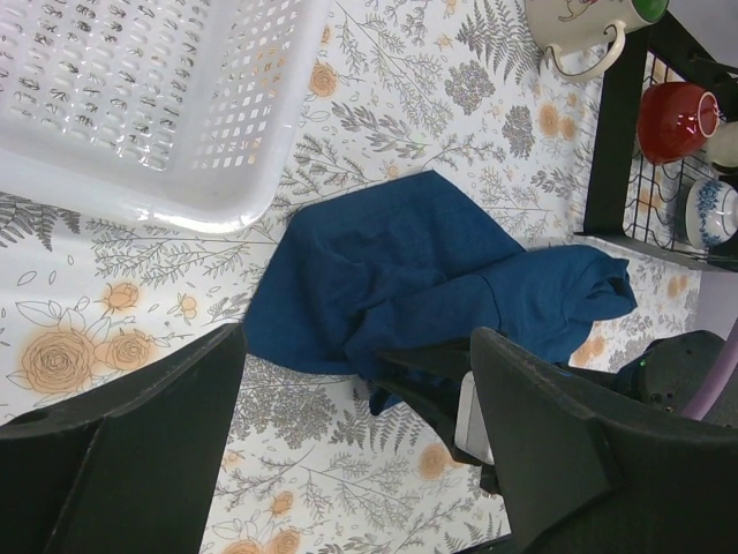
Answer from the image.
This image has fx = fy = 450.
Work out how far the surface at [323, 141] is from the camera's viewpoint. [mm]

The estimated depth of the surface at [323, 141] from the camera is 389 mm.

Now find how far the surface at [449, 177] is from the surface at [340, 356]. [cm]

Going straight from the surface at [340, 356] to the surface at [449, 177] covers 21.9 cm.

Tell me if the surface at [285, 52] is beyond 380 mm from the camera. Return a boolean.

false

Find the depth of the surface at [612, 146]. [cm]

The distance between the lens and the surface at [612, 146] is 54.7 cm.

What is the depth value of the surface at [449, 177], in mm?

The surface at [449, 177] sits 471 mm from the camera.

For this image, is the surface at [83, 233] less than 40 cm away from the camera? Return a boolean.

true

